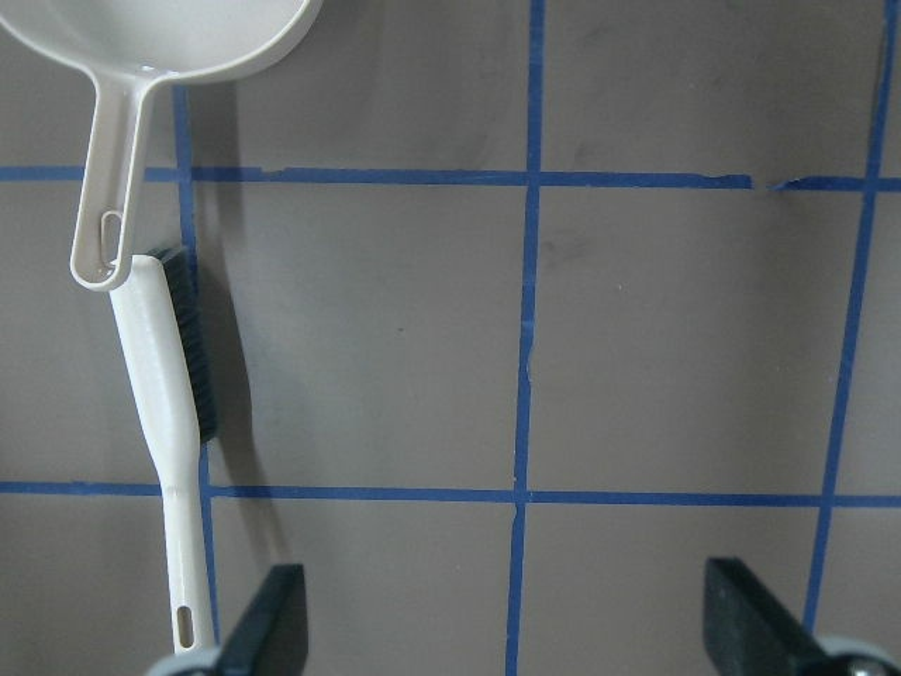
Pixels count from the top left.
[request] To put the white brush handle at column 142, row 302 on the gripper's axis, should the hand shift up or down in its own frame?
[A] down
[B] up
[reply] [B]
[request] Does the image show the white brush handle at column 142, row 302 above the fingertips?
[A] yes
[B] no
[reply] [A]
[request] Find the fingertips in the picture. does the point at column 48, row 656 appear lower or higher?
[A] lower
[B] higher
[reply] [A]
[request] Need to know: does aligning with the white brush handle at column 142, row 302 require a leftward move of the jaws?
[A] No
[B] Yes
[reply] [B]
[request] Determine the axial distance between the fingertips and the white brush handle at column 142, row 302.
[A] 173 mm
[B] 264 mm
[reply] [B]
